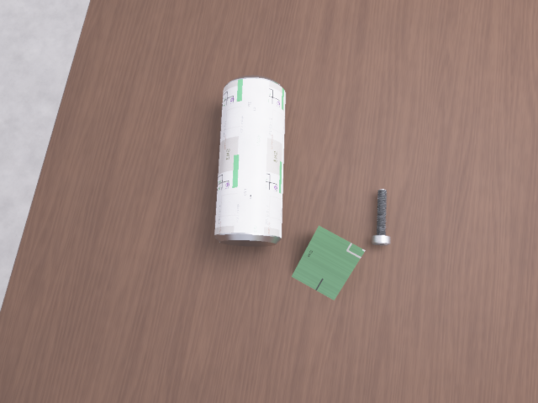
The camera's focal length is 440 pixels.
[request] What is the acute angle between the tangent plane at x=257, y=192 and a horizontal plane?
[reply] About 18°
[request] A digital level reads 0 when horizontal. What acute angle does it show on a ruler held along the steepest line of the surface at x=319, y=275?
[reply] About 39°
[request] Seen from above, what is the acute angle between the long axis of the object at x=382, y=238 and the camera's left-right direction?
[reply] About 85°
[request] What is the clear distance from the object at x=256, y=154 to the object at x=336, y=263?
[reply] About 0.022 metres
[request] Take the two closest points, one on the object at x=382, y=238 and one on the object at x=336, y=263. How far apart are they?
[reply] About 0.014 metres
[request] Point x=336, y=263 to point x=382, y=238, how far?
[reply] About 0.044 metres
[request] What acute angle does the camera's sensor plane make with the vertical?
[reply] About 78°
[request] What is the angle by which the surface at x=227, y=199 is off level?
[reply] About 36°
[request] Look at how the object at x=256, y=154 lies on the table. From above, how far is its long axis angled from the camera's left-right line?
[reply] About 88°
